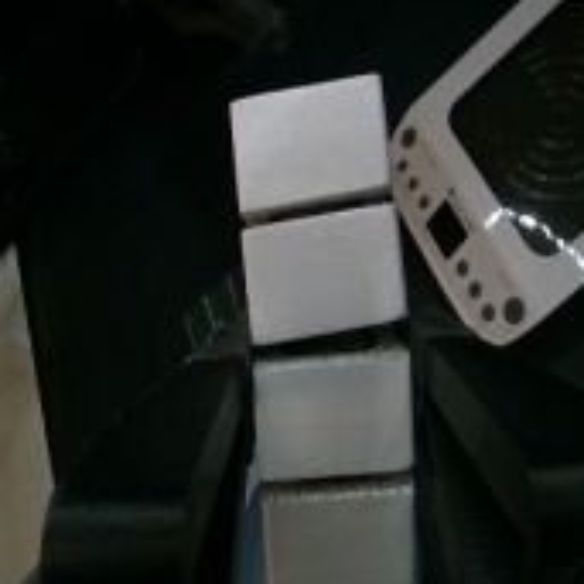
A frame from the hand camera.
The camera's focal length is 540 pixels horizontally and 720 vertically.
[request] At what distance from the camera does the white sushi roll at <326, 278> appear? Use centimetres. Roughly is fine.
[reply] 11
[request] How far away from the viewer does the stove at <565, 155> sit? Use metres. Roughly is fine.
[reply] 0.35
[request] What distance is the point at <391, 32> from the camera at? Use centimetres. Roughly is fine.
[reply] 45
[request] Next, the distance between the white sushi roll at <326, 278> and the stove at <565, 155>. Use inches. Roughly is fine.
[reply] 12
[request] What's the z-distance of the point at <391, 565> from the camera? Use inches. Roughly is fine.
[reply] 5
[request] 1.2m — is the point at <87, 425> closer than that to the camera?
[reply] Yes
